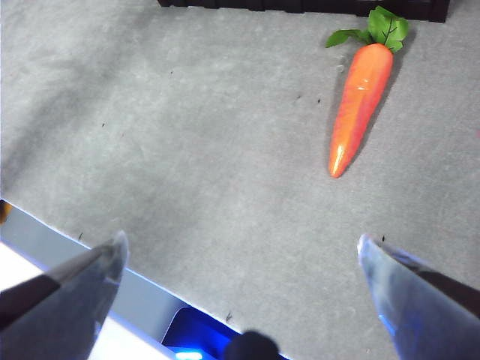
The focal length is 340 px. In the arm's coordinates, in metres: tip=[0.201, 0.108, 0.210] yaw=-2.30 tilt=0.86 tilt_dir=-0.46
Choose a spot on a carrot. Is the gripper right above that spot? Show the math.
Carrot: pixel (360, 105)
Where the gripper would land: (308, 301)
Error right in the picture ~ 0.067 m
Error up in the picture ~ 0.175 m
Picture right, in the arm's axes = (cos(yaw), sin(yaw)) = (cos(-2.30), sin(-2.30)) = (-0.666, -0.746)
Picture up, in the arm's axes = (-sin(yaw), cos(yaw)) = (0.746, -0.666)
Move = error right * picture right + error up * picture up = 0.067 * (-0.666, -0.746) + 0.175 * (0.746, -0.666) = (0.086, -0.167) m
Goal = tip + move = (0.201, 0.108) + (0.086, -0.167) = (0.287, -0.059) m
Distance to move = sqrt(0.086**2 + (-0.167)**2) = 0.188 m
Lined up (within 0.02 m)? 0.188 >= 0.02, so no
